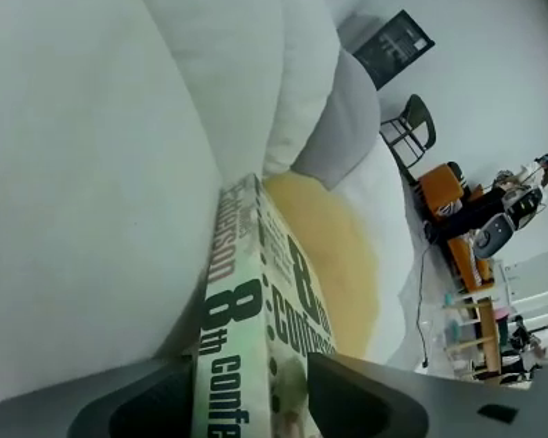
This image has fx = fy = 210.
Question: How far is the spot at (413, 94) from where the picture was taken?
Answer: 183 cm.

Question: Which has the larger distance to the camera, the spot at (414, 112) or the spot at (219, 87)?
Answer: The spot at (414, 112).

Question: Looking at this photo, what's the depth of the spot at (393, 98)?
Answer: 202 cm.

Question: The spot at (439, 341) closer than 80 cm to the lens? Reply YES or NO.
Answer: NO.

